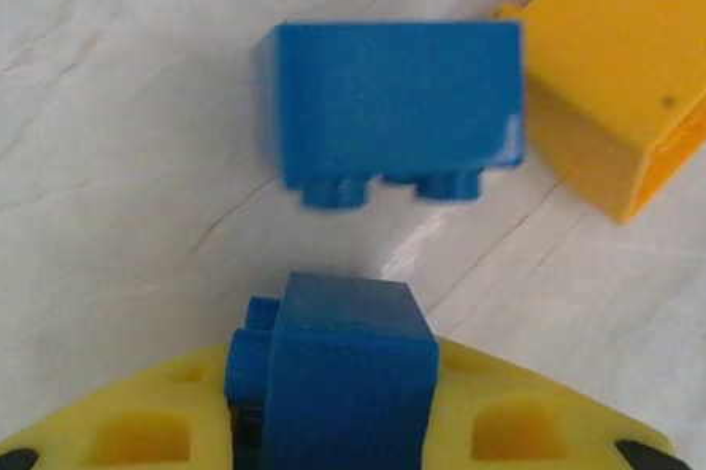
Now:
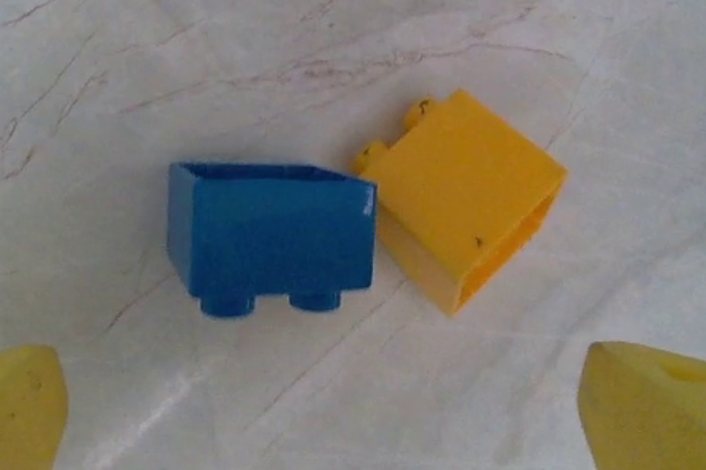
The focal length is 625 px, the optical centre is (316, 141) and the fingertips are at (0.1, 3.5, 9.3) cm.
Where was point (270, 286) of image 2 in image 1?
[387, 161]
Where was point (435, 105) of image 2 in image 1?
out of view
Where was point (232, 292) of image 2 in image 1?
[337, 171]
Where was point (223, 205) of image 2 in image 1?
[319, 53]
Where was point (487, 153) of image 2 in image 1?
out of view
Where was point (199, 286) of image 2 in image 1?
[294, 165]
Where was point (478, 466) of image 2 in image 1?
[665, 422]
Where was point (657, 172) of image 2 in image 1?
out of view
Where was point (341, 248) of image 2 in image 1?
[480, 108]
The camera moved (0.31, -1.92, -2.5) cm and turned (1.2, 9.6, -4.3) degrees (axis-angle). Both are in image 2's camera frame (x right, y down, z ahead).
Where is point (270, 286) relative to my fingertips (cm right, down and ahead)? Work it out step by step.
Match in image 1: (387, 161)
Lens distortion: small
Corrected for the turn = (387, 161) rotated by (-1.2, -9.6, 4.3) degrees = (280, 175)
Parallax in y = 175 - 286 = -111 px
Pixels from centre = 175 - 141 = 34 px
Depth = (focal length * move down - pixels from centre * move ahead) / parallax = (625 * (-1.92) - 34 * (-2.5)) / (-111) = (-1200 - (-85)) / (-111) = -1115 / (-111) = 10.0 cm
Right of the camera = (x - centre x) * depth / focal length = (270 - 316) * 10.0 / 625 = -0.7 cm
Down from the camera = (y - centre y) * depth / focal length = (286 - 141) * 10.0 / 625 = 2.3 cm
From the fingertips = (right, down, depth) - fingertips = (-0.7, 2.3, 10.0) - (0.1, 3.5, 9.3) = (-0.8, -1.2, 0.7) cm
If I closed now, would that point be between the fingertips? maybe
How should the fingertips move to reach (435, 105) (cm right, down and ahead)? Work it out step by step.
Match in image 1: out of view, so can't triangulate
Depth ~ 13.5 cm
Right of the camera = (x - centre x) * depth / focal length = (435 - 316) * 13.5 / 625 = 2.6 cm
Down from the camera = (y - centre y) * depth / focal length = (105 - 141) * 13.5 / 625 = -0.8 cm
From the fingertips = (right, down, depth) - fingertips = (2.6, -0.8, 13.5) - (0.1, 3.5, 9.3) = (2.5, -4.3, 4.2) cm
If I closed now, would that point be between the fingertips? no
